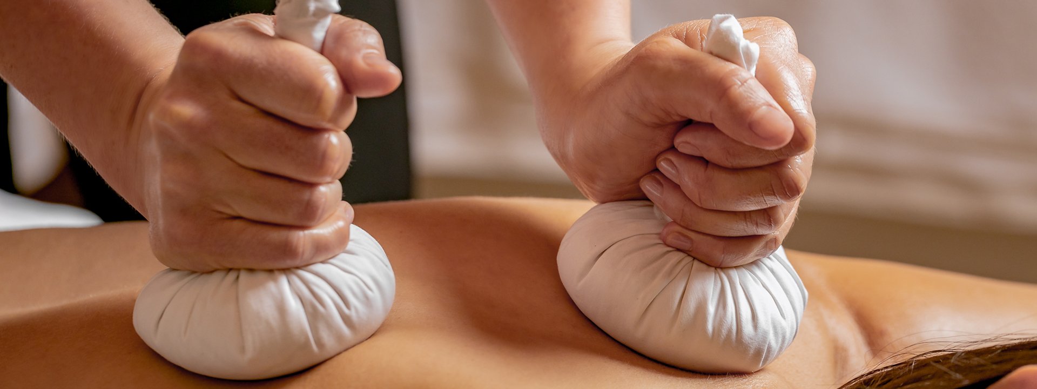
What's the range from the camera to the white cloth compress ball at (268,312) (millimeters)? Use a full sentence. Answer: The distance between the lens and the white cloth compress ball at (268,312) is 371 millimetres.
